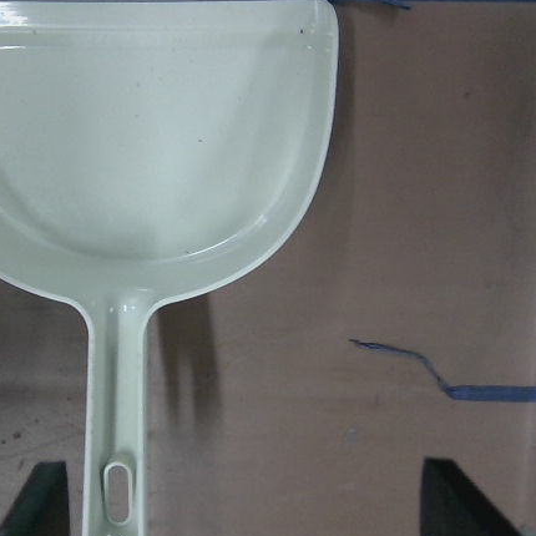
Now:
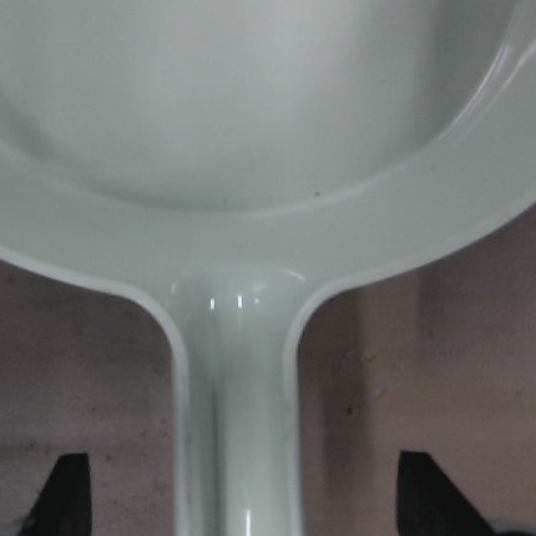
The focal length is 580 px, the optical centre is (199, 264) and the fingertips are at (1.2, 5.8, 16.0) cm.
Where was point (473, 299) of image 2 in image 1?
[278, 314]
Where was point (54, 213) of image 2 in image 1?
[40, 260]
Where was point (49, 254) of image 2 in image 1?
[36, 284]
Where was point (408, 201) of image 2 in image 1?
[223, 261]
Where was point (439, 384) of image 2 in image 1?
[259, 362]
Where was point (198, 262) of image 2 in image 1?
[109, 290]
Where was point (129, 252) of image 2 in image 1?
[76, 283]
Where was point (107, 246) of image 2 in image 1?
[66, 280]
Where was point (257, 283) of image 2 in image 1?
[134, 298]
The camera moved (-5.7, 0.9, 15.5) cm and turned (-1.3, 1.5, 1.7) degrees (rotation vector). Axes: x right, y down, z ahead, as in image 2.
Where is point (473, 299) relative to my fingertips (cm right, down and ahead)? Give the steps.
Match in image 1: (278, 314)
Lens distortion: small
Without the rotation = (278, 314) rotated by (1.3, -1.5, -1.7) degrees = (264, 298)
Shift in x = 264 - 473 = -209 px
Pixels from centre = 264 - 199 = 65 px
Depth = (focal length * move right - pixels from centre * move ahead) / shift = (580 * (-5.7) - 65 * 15.5) / (-209) = (-3306 - 1007.5) / (-209) = -4313.5 / (-209) = 20.6 cm
Right of the camera = (x - centre x) * depth / focal length = (473 - 199) * 20.6 / 580 = 9.7 cm
Down from the camera = (y - centre y) * depth / focal length = (299 - 264) * 20.6 / 580 = 1.2 cm
Offset = (right, down, depth) - fingertips = (9.7, 1.2, 20.6) - (1.2, 5.8, 16.0) = (8.5, -4.6, 4.6) cm
Between the fingers? no
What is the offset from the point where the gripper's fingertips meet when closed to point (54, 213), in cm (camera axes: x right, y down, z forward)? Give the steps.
Match in image 1: (40, 260)
Lens distortion: small
Without the rotation = (40, 260) rotated by (1.3, -1.5, -1.7) degrees = (23, 252)
Shift in y = 252 - 213 = 39 px
Pixels from centre = 252 - 264 = -12 px
Depth = (focal length * move down - pixels from centre * move ahead) / shift = (580 * 0.9 - (-12) * 15.5) / 39 = (522 - (-186)) / 39 = 708 / 39 = 18.2 cm
Right of the camera = (x - centre x) * depth / focal length = (54 - 199) * 18.2 / 580 = -4.5 cm
Down from the camera = (y - centre y) * depth / focal length = (213 - 264) * 18.2 / 580 = -1.6 cm
Offset = (right, down, depth) - fingertips = (-4.5, -1.6, 18.2) - (1.2, 5.8, 16.0) = (-5.7, -7.4, 2.2) cm
Between the fingers? no
